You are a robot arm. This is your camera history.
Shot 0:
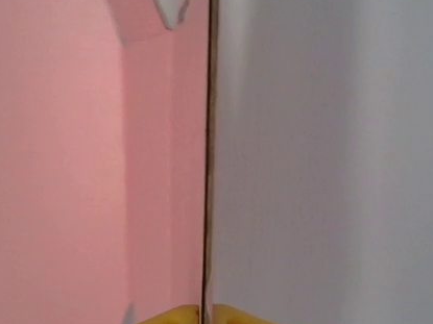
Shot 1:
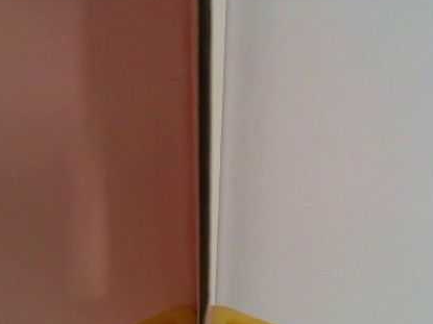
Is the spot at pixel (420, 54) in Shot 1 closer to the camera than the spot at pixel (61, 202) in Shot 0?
no

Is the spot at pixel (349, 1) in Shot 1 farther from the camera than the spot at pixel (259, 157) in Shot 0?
yes

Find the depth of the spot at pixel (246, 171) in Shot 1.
about 46.6 cm

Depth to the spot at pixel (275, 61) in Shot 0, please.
about 27.6 cm

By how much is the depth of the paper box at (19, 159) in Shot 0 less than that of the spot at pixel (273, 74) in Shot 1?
20.5 cm

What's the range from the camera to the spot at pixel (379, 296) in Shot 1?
about 42.5 cm

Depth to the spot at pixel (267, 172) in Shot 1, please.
about 45.7 cm

